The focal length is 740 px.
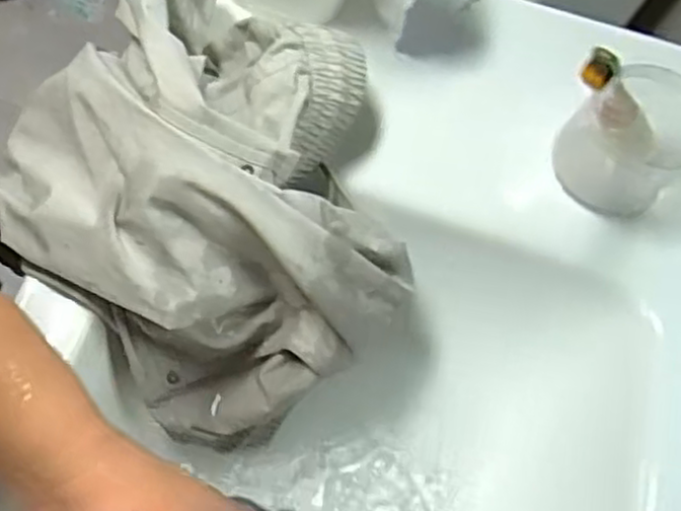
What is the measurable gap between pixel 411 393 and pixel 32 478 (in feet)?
1.014

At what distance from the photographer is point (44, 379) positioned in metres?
0.318

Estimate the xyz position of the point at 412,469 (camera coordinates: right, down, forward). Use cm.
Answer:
(4.8, 15.2, 56.3)

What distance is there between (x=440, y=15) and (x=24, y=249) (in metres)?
0.352

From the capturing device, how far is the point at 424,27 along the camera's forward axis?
564mm

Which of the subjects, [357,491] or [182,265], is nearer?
[182,265]

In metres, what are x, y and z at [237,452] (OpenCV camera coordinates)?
(-0.075, 0.139, 0.531)

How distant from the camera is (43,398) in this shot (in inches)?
12.36

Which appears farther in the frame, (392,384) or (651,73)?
(392,384)

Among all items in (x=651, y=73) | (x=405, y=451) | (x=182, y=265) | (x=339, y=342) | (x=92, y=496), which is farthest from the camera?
(x=405, y=451)

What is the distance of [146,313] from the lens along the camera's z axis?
0.415m

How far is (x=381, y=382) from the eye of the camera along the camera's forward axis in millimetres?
566

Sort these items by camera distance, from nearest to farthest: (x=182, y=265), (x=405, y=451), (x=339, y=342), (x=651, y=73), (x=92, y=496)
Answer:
1. (x=92, y=496)
2. (x=182, y=265)
3. (x=339, y=342)
4. (x=651, y=73)
5. (x=405, y=451)

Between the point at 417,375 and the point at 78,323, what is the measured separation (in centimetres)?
25.2

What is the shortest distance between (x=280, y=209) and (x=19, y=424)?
6.80 inches

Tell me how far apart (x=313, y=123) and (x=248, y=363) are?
0.536ft

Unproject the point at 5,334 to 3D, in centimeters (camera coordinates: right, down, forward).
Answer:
(-14.9, 3.6, 31.2)

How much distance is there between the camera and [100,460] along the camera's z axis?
32.1 cm

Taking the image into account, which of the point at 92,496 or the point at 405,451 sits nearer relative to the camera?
the point at 92,496

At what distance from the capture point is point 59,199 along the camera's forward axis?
1.391ft

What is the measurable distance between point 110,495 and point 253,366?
18.1 centimetres

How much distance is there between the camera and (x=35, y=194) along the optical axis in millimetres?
435

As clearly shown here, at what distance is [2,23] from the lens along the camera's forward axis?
1.439m
